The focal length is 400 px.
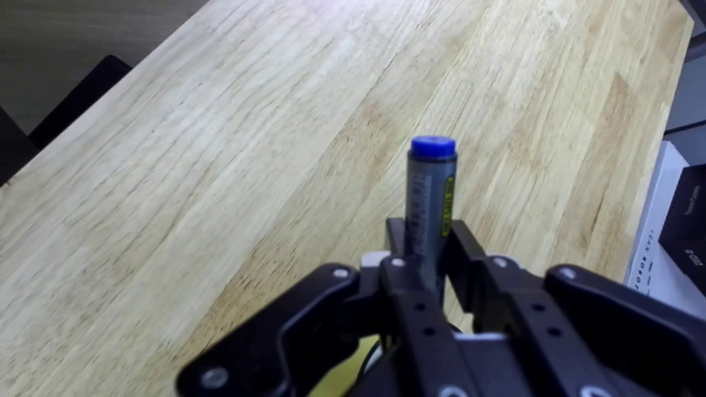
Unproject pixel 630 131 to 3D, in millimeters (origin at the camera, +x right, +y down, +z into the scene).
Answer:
(372, -93, 545)

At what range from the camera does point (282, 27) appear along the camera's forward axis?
0.331m

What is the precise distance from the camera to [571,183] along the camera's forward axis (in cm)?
46.9

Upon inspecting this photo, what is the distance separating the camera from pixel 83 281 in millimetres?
243

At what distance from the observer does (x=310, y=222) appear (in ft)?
1.028

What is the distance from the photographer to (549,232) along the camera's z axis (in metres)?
0.436

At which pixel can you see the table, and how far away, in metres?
[276, 165], 0.309 metres

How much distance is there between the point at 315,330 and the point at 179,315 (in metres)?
0.194

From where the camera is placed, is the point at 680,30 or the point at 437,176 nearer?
the point at 437,176

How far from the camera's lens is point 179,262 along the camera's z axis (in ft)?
0.879

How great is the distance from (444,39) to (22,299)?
39.9cm

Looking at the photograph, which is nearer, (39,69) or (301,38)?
(301,38)

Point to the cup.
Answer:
(374, 359)

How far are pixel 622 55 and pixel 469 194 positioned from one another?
37.6cm

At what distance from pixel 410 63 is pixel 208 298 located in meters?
0.273

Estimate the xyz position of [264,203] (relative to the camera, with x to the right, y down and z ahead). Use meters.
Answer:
(-0.067, 0.002, 0.300)

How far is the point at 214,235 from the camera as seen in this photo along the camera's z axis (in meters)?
0.281

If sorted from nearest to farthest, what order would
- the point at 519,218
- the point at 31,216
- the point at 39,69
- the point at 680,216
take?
the point at 31,216 < the point at 519,218 < the point at 680,216 < the point at 39,69

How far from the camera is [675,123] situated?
1.283 meters
